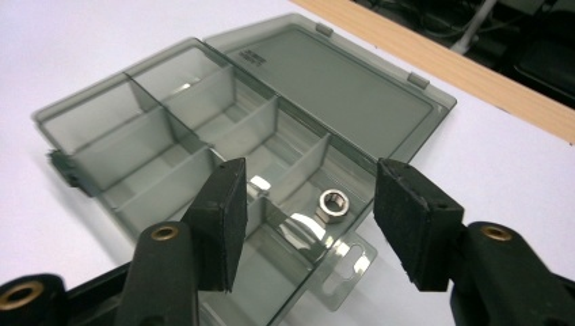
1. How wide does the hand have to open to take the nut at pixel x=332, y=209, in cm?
Roughly 2.4 cm.
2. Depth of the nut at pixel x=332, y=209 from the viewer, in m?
Around 0.206 m.
